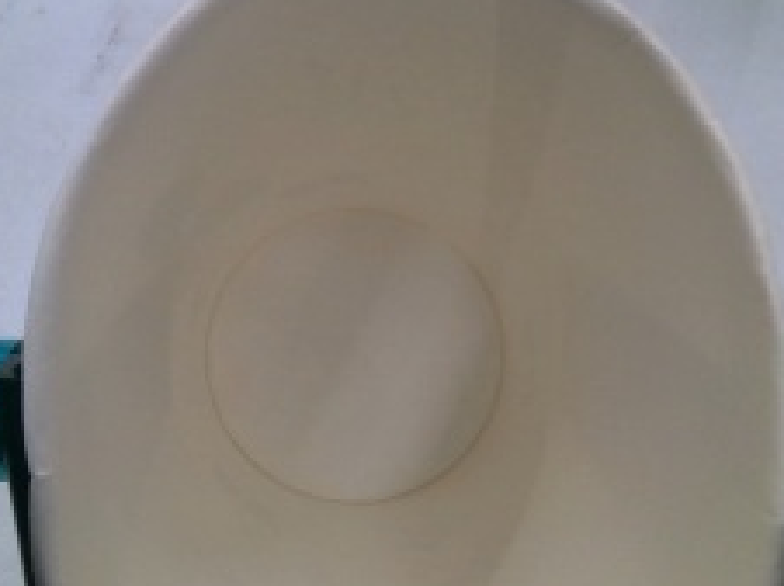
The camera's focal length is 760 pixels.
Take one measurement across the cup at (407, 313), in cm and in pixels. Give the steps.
Actual span ≈ 7.6 cm
Edges: (29, 313), (778, 313)
Span in the image = 778 - 29 = 749 px
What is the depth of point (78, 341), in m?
0.081
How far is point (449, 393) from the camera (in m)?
0.116
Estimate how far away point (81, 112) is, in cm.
22.3
